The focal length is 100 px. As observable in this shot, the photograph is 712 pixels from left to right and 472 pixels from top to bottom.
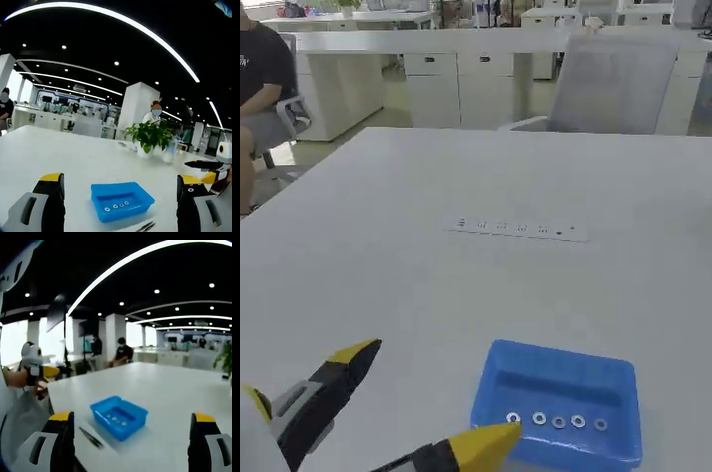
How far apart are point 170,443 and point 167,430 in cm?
5.3

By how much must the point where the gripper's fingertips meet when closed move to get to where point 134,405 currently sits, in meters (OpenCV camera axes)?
(0.035, 0.092, 0.188)

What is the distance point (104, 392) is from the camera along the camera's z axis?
54.1cm

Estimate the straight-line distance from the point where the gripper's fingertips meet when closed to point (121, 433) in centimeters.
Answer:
13.8

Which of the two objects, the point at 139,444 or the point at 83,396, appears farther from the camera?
the point at 83,396

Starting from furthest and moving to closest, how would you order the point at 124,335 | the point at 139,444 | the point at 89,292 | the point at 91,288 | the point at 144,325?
the point at 144,325 → the point at 124,335 → the point at 89,292 → the point at 91,288 → the point at 139,444

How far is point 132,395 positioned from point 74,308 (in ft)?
10.875

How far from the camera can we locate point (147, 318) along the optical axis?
4615mm

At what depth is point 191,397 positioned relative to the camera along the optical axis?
361mm

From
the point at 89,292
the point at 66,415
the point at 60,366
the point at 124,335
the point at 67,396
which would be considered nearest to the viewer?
the point at 66,415

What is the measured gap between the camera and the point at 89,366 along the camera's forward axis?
243.3cm

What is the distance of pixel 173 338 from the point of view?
4.451 m

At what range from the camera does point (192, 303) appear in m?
2.607

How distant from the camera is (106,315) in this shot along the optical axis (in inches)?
165.75

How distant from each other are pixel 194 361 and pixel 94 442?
1.674 m

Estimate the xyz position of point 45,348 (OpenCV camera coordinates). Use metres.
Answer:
(-2.829, -0.352, 3.389)

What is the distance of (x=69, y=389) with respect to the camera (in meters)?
0.579

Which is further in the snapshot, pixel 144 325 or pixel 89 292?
pixel 144 325

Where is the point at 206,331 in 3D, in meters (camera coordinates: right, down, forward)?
(4.382, -1.387, 3.520)

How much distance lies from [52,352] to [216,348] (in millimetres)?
6870

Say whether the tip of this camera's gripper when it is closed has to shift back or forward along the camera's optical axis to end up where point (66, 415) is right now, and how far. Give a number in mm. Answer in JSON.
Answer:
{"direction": "back", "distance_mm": 35}

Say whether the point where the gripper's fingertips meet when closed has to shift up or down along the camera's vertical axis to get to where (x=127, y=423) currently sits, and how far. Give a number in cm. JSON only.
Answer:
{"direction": "down", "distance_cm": 14.8}

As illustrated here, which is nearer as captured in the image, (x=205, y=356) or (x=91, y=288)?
(x=205, y=356)

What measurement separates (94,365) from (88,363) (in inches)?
6.85

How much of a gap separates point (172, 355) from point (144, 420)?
2511 millimetres

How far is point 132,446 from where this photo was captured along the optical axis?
0.608 feet

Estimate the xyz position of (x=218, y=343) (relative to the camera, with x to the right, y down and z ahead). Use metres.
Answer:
(4.315, -0.671, 2.726)
